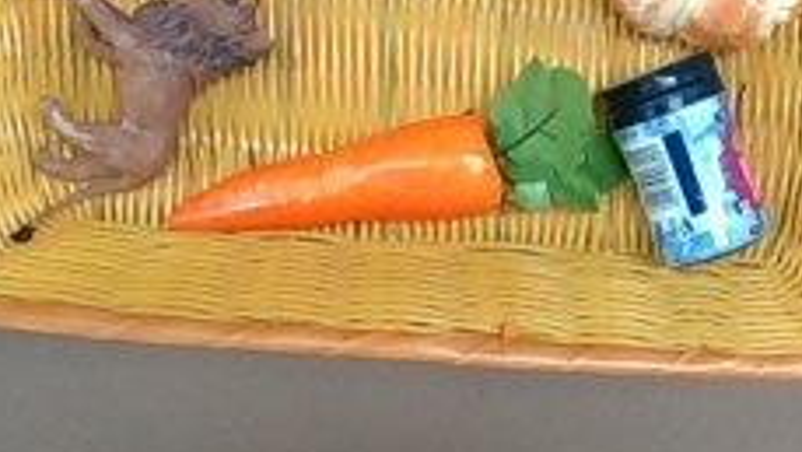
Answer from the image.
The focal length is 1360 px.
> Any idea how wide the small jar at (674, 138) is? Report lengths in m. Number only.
0.043
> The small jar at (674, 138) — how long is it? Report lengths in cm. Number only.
7.6
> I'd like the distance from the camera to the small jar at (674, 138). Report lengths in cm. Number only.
53.5
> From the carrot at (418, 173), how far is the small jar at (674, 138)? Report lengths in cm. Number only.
10.4
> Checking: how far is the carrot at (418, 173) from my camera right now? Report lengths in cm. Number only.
55.0
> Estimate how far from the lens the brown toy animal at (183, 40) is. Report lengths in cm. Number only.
54.4
